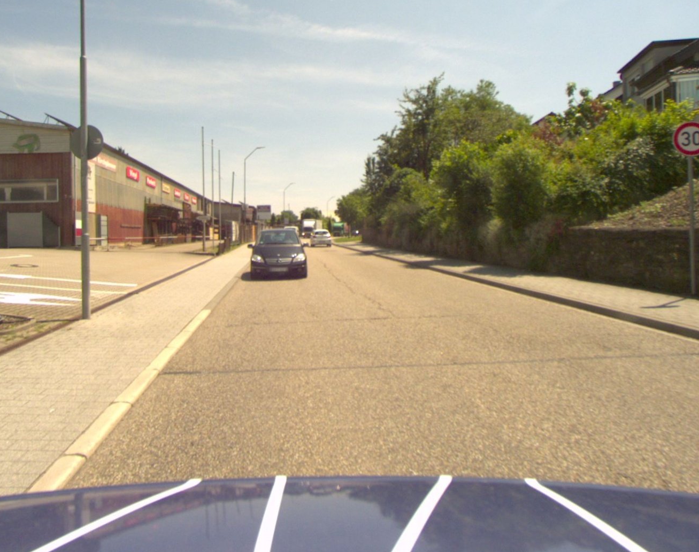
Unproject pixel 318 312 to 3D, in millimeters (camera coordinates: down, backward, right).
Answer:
(698, -9560, -691)

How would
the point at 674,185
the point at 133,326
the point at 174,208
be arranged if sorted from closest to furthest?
the point at 133,326 → the point at 674,185 → the point at 174,208

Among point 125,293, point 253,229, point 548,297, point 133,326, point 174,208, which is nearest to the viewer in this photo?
point 133,326

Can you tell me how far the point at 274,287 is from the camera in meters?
13.9

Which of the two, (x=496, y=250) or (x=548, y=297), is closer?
(x=548, y=297)

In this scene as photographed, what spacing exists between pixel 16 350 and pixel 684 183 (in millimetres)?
15259

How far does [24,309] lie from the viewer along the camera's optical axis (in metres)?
8.64

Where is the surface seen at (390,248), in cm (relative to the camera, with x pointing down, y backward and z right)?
(-177, -3110, 230)

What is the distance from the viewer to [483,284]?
13.0 meters

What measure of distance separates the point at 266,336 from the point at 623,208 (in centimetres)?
1045

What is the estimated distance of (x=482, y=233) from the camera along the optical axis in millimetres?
17830

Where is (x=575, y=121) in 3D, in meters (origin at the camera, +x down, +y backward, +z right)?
(-5.92, -19.34, 8.29)

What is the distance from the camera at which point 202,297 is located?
444 inches

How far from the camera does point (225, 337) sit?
7520mm

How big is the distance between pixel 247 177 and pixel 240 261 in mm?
24895

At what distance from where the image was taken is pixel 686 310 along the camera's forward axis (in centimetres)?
896

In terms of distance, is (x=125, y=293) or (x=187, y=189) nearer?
(x=125, y=293)

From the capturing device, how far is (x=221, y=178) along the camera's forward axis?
33620 millimetres

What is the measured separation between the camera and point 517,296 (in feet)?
36.8

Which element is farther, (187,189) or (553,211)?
(187,189)

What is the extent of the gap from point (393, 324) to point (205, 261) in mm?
16384

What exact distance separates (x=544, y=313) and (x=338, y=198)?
205ft

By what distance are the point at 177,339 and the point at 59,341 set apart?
171 cm
